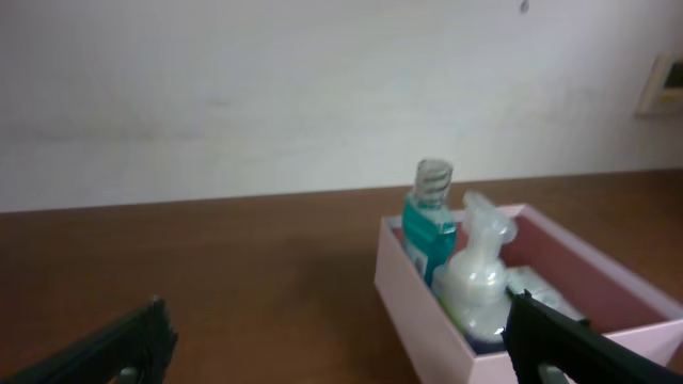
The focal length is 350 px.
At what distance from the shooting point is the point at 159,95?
54.0cm

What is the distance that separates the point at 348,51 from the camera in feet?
1.887

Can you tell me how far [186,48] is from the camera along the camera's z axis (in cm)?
52.2

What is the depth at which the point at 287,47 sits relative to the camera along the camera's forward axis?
0.552 m

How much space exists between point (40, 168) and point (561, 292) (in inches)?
29.81

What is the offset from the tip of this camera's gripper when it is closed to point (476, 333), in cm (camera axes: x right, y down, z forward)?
(9.3, 6.4, 14.4)

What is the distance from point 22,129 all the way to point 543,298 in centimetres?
74.3

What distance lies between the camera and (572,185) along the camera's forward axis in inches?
29.13

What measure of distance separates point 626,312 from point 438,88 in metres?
0.451

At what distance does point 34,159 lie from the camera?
538 mm

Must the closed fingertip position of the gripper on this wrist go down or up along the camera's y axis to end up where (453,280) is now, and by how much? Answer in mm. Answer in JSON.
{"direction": "down", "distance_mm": 31}

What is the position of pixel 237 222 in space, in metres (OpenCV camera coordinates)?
(-0.167, 0.047, 0.546)

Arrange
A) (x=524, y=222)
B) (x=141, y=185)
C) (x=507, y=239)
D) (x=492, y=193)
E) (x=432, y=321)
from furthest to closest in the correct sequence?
(x=492, y=193) > (x=141, y=185) > (x=524, y=222) > (x=432, y=321) > (x=507, y=239)

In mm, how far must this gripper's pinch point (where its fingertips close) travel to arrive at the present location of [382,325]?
293

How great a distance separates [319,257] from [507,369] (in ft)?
0.911

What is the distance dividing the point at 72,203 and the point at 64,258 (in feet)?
0.583

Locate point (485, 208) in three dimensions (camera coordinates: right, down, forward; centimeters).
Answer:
(10.3, 1.1, 25.1)

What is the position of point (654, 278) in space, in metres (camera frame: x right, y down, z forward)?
(0.413, 0.114, 0.455)

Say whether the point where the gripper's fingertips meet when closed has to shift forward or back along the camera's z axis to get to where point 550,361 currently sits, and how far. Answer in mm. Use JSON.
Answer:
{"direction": "back", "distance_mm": 18}

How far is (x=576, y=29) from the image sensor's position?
644mm

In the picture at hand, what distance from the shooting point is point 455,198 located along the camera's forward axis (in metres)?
0.655

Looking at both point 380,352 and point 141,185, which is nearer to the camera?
point 380,352

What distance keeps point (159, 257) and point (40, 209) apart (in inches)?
11.33

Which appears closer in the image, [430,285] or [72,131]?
[430,285]

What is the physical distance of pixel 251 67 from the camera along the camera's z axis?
55.3cm

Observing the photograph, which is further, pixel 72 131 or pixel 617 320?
pixel 72 131

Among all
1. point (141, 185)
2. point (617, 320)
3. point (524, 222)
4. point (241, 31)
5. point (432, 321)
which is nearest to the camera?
point (432, 321)
